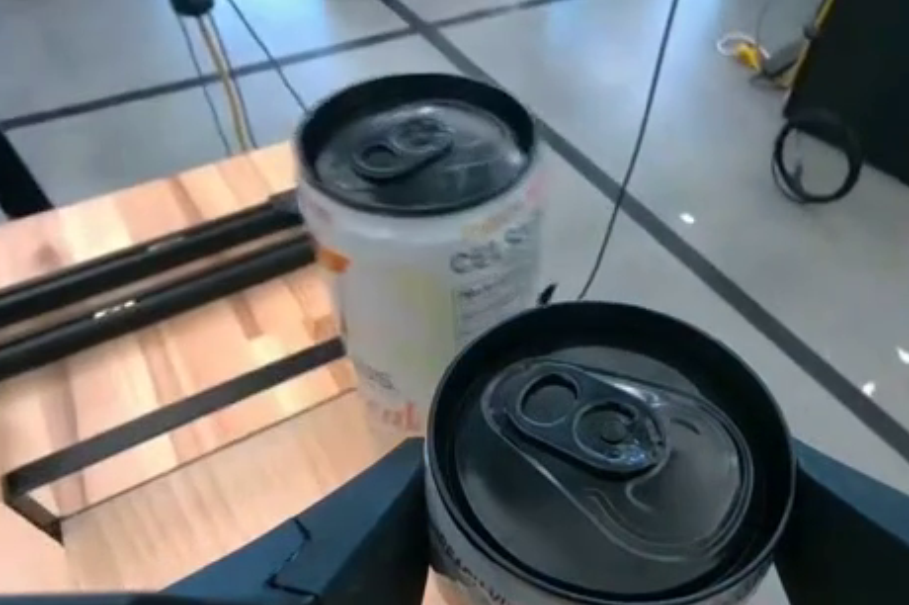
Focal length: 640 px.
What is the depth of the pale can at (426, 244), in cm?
14.6
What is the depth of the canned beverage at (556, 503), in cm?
9.0
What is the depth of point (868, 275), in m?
1.826
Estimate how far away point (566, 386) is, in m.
0.103
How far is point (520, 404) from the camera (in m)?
0.099
